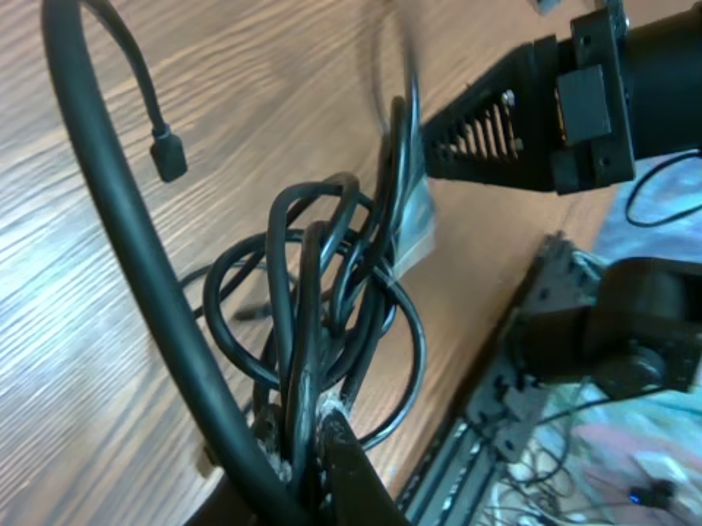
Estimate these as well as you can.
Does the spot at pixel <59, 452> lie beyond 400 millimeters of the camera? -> nope
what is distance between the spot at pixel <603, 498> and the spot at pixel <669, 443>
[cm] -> 42.0
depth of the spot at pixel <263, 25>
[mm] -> 417
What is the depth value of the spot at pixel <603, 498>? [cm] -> 158.5
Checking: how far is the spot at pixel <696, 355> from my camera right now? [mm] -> 306
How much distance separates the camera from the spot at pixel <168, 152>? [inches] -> 13.2
